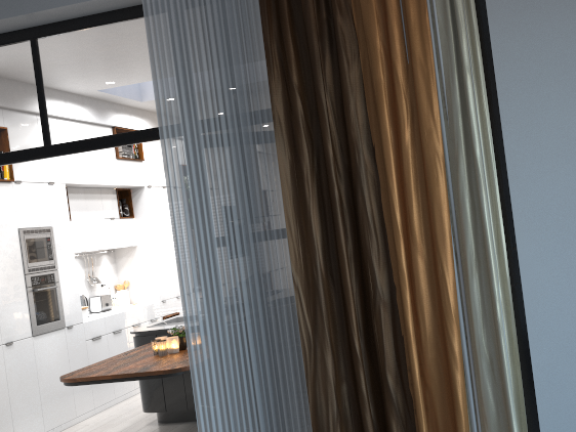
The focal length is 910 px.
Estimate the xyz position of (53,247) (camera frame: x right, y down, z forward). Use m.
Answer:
(-2.29, 0.31, 8.90)

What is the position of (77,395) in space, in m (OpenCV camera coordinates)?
(-2.09, 1.78, 8.97)

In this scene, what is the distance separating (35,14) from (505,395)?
2.56 m

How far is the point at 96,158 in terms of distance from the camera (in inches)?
397

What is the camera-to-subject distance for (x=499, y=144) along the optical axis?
3.69m

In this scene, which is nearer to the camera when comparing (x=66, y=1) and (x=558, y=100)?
(x=558, y=100)

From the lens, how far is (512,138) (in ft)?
11.4

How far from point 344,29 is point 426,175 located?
66 cm

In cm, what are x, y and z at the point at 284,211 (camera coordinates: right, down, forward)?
(-1, -2, 352)

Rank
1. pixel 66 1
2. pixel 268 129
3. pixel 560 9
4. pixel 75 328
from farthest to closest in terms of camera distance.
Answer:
pixel 75 328
pixel 66 1
pixel 268 129
pixel 560 9

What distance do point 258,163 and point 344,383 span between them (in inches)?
37.1

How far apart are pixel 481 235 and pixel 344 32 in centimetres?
95

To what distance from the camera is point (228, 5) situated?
3719 millimetres

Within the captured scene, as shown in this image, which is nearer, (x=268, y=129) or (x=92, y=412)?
(x=268, y=129)

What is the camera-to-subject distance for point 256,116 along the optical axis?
3.71 metres

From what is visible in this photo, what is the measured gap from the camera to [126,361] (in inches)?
269

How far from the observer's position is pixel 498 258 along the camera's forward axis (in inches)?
136

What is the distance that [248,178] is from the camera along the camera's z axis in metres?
3.70

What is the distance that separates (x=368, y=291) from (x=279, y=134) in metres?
0.70

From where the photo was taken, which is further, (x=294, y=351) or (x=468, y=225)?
(x=294, y=351)

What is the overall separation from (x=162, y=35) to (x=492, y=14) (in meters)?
1.34

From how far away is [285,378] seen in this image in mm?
3697

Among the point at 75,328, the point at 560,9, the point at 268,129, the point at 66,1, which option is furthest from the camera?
the point at 75,328
